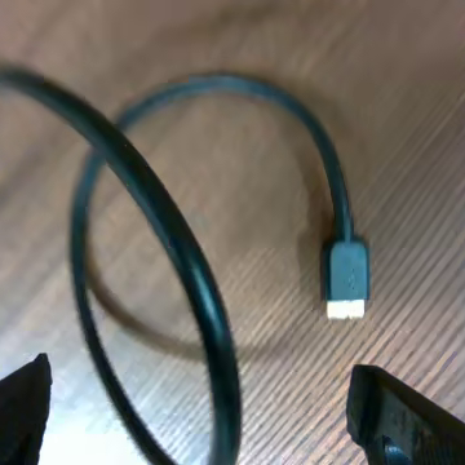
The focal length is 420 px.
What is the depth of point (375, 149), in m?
0.147
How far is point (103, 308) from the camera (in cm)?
16.8
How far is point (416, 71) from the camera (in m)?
0.146
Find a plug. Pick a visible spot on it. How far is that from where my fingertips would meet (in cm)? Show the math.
Where the fingertips would meet: at (204, 385), depth: about 9.5 cm
Plug: at (345, 260), depth: about 14.0 cm
Ahead = object depth - fingertip depth = 14.0 - 9.5 = 4.5 cm
Right of the fingertips: about 4.7 cm
Down from the fingertips: about -2.5 cm
Distance = sqrt(ahead^2 + right^2 + down^2) = sqrt(4.5^2 + 4.7^2 + (-2.5)^2) = 7.0 cm
